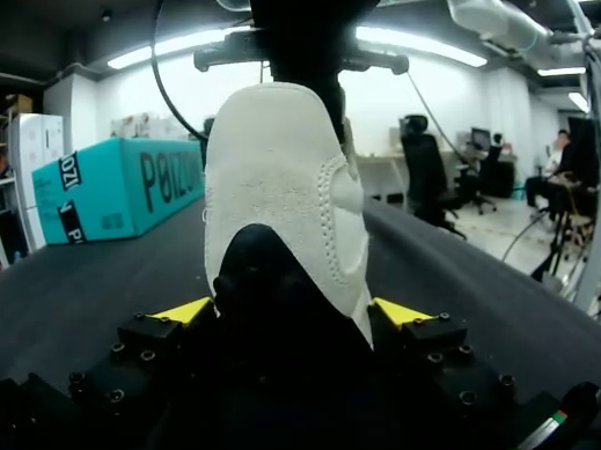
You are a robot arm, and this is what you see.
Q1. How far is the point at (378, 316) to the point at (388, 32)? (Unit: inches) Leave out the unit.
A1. 143

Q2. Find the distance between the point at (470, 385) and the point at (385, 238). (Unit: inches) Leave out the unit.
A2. 8

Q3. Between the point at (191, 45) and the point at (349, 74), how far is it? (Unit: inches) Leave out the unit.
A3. 85

